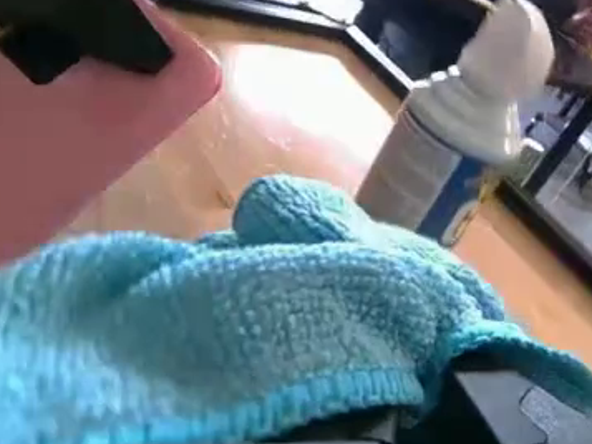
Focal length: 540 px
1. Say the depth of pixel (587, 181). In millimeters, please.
Approximately 2845 millimeters.
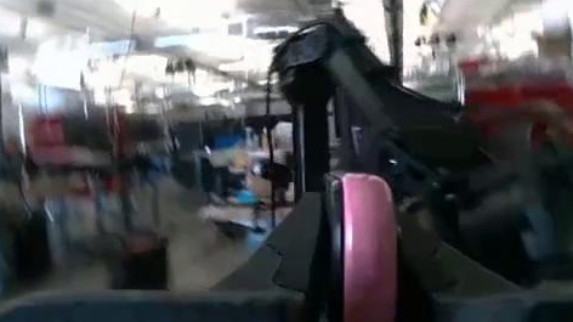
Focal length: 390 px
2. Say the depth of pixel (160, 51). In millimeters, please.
Approximately 4702 millimeters.
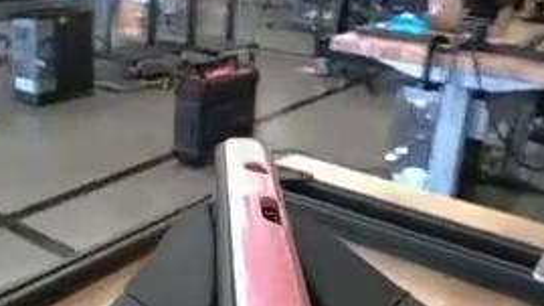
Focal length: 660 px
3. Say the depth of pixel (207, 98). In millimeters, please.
Approximately 2988 millimeters.
